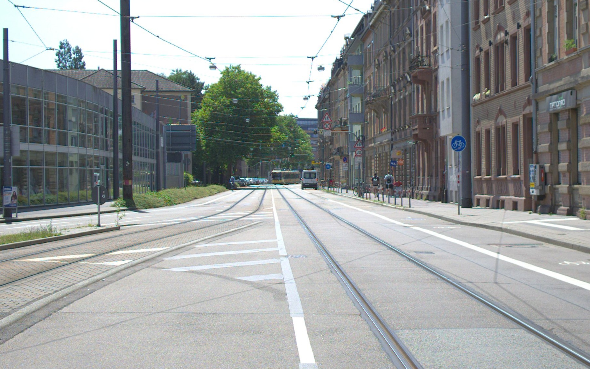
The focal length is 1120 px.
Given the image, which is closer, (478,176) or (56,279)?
(56,279)

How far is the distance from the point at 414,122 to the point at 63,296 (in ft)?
210

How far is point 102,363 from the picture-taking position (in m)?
9.15

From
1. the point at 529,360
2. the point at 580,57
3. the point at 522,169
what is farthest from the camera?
the point at 522,169

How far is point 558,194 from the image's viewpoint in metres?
37.0

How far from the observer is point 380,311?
1266cm

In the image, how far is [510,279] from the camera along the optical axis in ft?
54.1

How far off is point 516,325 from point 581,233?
15.4 meters

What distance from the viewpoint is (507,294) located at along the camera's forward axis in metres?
14.2

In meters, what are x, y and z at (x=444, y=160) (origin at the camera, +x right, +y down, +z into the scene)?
(8.38, -1.36, 62.83)

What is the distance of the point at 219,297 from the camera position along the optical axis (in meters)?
13.9

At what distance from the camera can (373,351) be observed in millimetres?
9836

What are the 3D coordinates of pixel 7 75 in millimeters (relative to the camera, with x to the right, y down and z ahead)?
(-13496, -5057, 52460)

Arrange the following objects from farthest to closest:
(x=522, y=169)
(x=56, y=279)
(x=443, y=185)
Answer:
1. (x=443, y=185)
2. (x=522, y=169)
3. (x=56, y=279)

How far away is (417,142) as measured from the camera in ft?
225

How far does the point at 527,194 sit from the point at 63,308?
3104cm

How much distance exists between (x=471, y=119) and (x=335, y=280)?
3272cm

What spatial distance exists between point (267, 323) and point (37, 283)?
18.2ft

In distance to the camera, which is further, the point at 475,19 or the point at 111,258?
the point at 475,19

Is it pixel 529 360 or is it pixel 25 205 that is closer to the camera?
pixel 529 360

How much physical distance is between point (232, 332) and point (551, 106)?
94.4 ft

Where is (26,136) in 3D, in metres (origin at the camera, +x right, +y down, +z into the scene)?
(-11.26, -2.01, 47.00)

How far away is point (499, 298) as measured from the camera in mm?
13851
